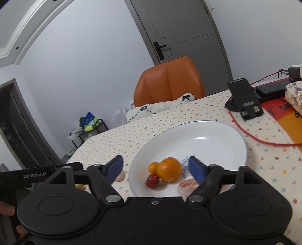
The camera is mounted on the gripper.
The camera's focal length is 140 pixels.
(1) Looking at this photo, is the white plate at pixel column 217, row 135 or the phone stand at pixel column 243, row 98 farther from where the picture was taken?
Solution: The phone stand
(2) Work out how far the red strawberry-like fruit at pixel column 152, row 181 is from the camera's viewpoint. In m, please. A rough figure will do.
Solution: 0.21 m
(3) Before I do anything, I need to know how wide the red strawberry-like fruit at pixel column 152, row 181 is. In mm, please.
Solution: 21 mm
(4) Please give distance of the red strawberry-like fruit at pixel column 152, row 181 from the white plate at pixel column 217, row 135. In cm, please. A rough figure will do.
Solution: 15 cm
